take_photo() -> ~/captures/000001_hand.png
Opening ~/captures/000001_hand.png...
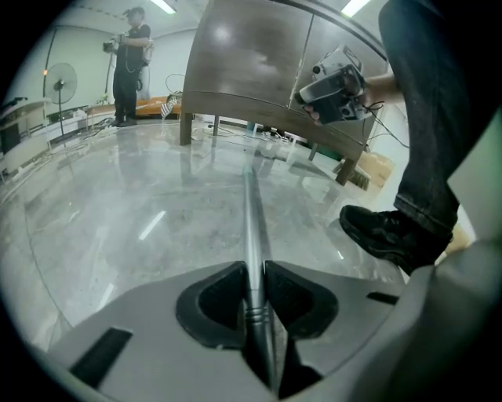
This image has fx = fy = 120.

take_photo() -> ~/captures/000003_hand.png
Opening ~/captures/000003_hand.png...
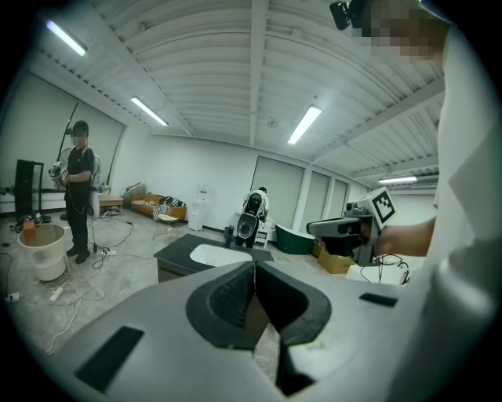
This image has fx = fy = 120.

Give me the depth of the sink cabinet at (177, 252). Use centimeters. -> 66.6 cm.
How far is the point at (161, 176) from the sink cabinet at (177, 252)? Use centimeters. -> 389.0 cm.
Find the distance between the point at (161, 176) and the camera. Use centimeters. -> 326.5 cm.
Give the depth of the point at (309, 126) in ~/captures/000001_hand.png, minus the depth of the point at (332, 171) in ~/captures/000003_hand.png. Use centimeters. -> -314.3 cm.
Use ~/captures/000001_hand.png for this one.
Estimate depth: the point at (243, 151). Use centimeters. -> 50.5 cm.
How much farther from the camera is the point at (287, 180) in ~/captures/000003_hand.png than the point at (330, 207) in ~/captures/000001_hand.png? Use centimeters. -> 340.1 cm.
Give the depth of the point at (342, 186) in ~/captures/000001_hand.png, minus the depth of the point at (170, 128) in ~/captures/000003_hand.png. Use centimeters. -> -259.0 cm.
